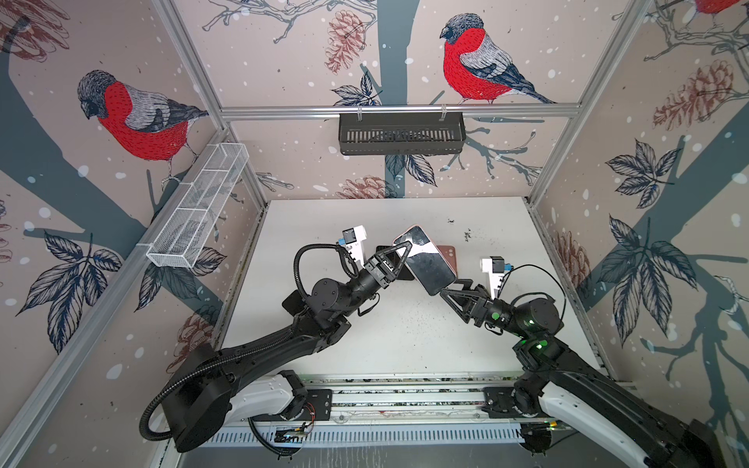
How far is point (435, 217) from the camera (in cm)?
119.8
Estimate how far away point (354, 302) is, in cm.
58.6
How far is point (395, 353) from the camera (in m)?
0.834
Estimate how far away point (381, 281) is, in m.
0.559
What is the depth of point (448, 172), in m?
1.200
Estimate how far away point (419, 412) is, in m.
0.734
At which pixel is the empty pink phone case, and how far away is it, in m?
(448, 253), 1.071 m
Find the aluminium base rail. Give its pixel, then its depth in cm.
(355, 401), 75.7 cm
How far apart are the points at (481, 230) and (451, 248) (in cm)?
16.0
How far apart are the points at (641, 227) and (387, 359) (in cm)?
76.4
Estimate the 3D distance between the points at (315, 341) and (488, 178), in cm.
99.3
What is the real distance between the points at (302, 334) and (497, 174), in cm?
101.6
